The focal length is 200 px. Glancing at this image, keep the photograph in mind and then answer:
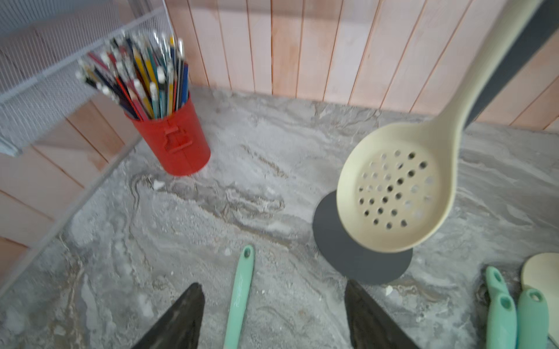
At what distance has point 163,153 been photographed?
0.305 metres

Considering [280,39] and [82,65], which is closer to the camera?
[82,65]

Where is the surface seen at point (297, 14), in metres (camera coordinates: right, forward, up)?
(0.046, 0.387, 0.305)

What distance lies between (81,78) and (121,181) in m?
0.177

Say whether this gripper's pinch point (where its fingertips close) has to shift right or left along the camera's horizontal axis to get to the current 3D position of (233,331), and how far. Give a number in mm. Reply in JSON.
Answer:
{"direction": "left", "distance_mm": 46}

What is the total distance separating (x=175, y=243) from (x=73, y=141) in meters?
0.264

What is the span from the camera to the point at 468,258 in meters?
0.265

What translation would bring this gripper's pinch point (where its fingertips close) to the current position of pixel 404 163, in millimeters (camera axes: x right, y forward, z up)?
(109, 69, 62)

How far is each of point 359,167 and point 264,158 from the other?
207 millimetres

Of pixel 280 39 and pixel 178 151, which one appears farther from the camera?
pixel 280 39

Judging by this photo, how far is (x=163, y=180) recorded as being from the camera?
347 millimetres

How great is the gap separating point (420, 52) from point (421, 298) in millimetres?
413

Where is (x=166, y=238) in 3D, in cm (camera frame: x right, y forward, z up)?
(-15.8, 28.8, -8.3)

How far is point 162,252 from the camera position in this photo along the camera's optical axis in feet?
0.907

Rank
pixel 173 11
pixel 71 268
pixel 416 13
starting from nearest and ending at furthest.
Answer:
1. pixel 71 268
2. pixel 416 13
3. pixel 173 11

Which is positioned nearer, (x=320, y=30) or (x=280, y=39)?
(x=320, y=30)

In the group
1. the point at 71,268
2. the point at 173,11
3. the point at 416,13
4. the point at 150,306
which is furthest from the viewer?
the point at 173,11

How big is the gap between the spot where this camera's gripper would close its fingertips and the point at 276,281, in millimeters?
175

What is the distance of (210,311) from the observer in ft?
0.777

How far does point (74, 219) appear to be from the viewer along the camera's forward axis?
310 millimetres

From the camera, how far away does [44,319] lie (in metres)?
0.234

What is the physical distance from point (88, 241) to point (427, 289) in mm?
471

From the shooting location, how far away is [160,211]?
31.2 cm

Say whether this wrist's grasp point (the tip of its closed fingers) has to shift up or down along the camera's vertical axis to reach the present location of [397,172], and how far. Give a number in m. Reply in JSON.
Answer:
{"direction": "up", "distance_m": 0.055}

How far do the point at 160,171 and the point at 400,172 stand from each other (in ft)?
1.219

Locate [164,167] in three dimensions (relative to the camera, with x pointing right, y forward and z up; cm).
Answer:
(-19.4, 34.5, 1.8)

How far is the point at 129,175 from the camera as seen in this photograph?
35.6 centimetres
